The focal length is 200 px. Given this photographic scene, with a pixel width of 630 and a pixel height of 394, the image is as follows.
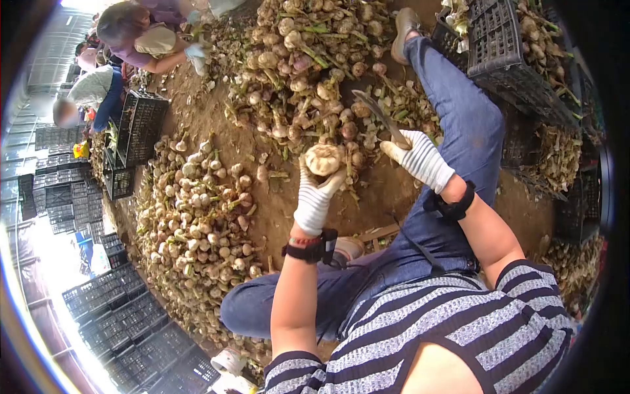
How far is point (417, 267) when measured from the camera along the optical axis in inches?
12.33

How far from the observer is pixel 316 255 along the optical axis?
34.9 cm

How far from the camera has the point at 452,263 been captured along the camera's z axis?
28.3cm

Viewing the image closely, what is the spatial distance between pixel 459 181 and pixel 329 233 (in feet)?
0.833

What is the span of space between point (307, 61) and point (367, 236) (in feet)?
1.901

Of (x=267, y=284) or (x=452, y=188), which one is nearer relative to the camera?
(x=452, y=188)

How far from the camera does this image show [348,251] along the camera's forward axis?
1.951 feet

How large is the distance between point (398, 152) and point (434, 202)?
122 millimetres

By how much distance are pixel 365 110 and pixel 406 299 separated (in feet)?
1.702

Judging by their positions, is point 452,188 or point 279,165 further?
point 279,165

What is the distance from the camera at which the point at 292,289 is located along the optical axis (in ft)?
1.044

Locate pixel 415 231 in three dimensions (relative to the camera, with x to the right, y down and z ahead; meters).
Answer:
(0.231, 0.086, 0.380)

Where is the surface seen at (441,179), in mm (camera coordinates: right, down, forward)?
(206, -18, 259)

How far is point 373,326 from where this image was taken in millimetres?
213

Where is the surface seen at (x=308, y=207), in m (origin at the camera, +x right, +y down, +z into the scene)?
(0.002, 0.028, 0.338)

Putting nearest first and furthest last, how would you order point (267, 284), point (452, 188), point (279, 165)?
1. point (452, 188)
2. point (267, 284)
3. point (279, 165)

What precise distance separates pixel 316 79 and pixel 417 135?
45.3cm

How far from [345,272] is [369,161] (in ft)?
1.163

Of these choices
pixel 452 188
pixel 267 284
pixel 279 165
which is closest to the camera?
pixel 452 188

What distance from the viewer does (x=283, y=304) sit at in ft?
1.020

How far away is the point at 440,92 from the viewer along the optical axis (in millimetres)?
359

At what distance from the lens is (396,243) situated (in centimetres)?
40.5
